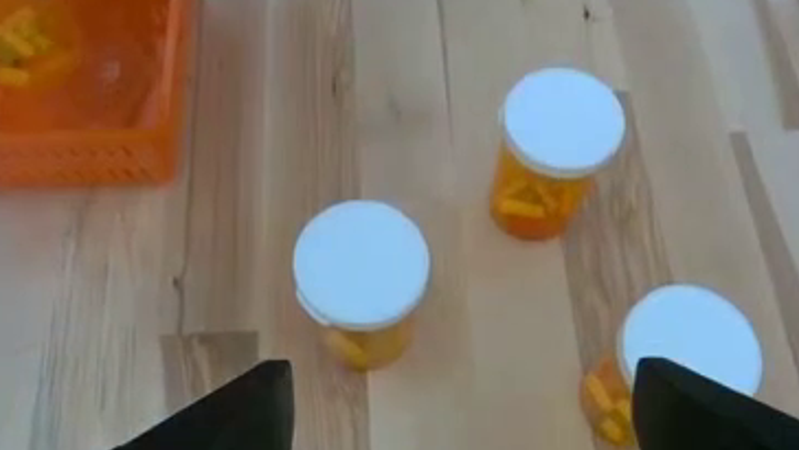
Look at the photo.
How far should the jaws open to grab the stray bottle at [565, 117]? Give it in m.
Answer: 0.037 metres
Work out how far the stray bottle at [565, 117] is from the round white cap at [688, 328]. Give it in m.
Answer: 0.088 metres
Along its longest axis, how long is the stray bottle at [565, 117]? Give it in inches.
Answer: 2.8 inches
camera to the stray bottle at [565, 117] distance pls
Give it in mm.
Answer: 260 millimetres
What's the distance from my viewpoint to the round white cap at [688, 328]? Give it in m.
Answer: 0.228 metres
